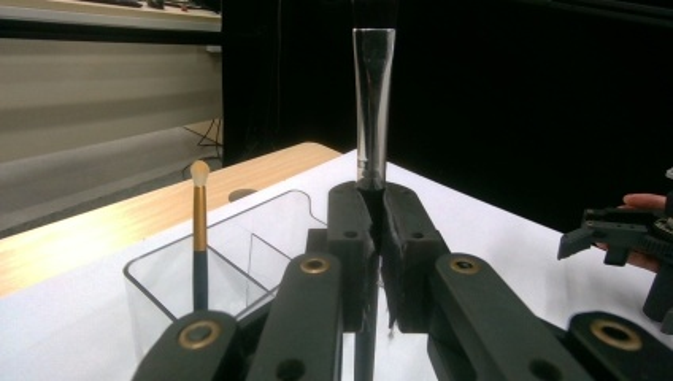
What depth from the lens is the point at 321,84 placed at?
1356mm

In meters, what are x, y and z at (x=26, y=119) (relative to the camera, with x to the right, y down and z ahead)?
(-1.030, -0.232, 1.134)

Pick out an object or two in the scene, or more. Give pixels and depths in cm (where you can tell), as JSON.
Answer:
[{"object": "black-handled brush", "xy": [373, 103]}, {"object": "gold-handled brush", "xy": [197, 230], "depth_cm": 18.4}, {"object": "clear organizer", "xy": [240, 245]}]

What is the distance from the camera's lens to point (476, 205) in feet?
1.734

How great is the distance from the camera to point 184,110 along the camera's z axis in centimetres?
165.6

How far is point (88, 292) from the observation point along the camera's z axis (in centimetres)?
25.7

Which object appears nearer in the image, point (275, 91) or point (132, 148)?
point (275, 91)

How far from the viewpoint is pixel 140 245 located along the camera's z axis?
0.312m

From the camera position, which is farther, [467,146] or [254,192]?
[467,146]

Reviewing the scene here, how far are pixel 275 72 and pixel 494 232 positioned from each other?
47.26 inches

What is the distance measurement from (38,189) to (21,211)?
0.131 meters

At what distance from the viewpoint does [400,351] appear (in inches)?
10.65

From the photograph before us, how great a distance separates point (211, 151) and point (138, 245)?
1.831m

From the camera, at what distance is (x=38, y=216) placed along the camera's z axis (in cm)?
126.3

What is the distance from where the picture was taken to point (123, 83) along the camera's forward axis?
4.441 ft

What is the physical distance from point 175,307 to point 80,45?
1.385 meters

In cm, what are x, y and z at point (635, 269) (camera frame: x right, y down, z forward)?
(39.8, 10.5, 45.1)

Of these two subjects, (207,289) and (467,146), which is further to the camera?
(467,146)
